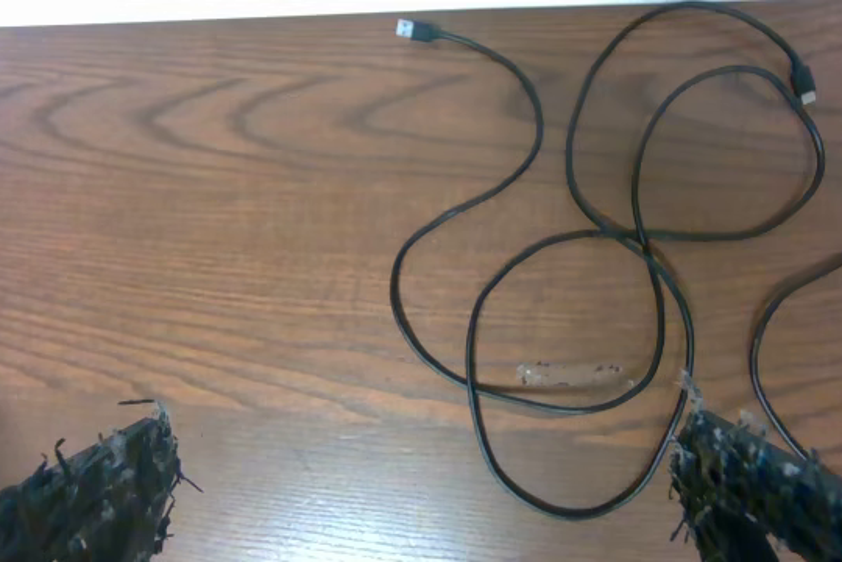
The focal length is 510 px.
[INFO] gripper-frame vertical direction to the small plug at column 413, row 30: Up.
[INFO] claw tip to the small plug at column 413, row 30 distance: 41 centimeters.
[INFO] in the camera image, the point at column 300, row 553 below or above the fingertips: Below.
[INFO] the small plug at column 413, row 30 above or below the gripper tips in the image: Above.
